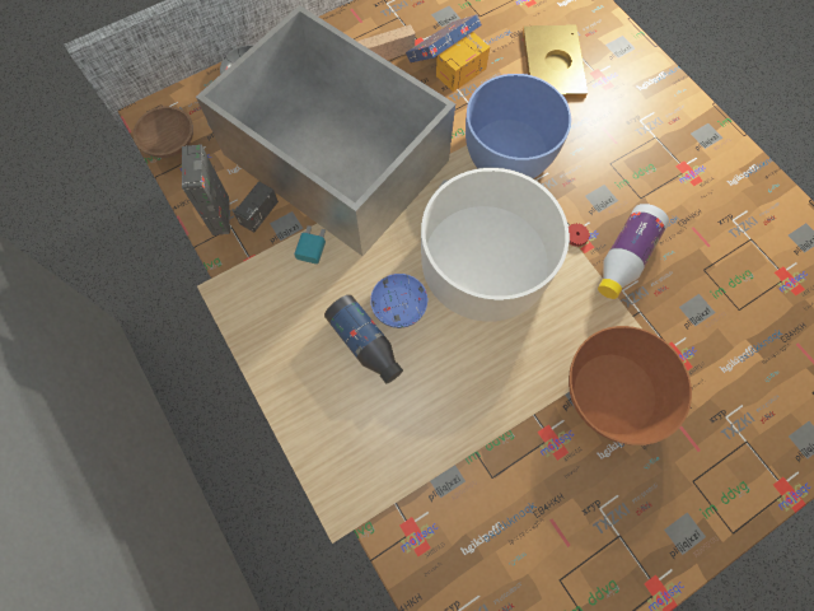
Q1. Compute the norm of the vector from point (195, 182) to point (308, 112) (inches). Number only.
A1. 10.8

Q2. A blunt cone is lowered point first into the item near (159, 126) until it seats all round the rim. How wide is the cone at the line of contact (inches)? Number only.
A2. 3.3

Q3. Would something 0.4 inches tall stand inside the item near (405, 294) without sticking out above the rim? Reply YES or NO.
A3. YES

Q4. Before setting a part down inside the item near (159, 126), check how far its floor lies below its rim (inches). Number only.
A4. 1.1

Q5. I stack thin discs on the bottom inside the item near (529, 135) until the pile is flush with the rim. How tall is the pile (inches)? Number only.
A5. 3.4

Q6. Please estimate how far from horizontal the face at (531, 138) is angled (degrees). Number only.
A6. 1

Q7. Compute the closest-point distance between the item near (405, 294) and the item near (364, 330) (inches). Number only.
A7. 0.3

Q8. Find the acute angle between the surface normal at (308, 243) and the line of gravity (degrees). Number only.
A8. 1

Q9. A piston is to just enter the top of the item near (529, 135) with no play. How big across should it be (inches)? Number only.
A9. 5.8

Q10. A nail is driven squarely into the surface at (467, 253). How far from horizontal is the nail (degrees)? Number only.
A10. 90

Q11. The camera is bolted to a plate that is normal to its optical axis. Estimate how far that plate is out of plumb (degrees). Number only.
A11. 69

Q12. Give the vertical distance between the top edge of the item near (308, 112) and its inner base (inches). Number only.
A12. 5.0

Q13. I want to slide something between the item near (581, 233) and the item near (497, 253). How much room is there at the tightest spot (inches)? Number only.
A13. 1.2

